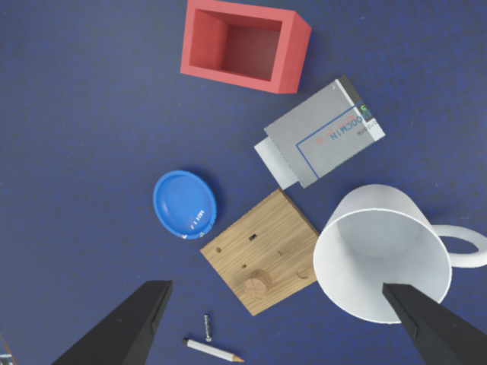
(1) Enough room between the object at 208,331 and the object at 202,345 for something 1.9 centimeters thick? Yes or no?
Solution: no
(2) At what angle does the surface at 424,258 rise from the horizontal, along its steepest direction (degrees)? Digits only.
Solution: 85
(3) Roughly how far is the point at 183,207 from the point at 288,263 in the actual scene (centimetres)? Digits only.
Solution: 15.3
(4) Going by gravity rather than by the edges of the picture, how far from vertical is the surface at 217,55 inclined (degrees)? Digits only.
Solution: 0
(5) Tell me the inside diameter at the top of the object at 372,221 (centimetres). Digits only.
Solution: 9.7
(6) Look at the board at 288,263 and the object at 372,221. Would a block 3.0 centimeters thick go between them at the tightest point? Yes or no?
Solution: no
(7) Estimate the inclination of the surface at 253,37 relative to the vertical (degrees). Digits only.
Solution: 90
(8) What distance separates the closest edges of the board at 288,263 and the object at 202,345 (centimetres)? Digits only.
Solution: 8.3
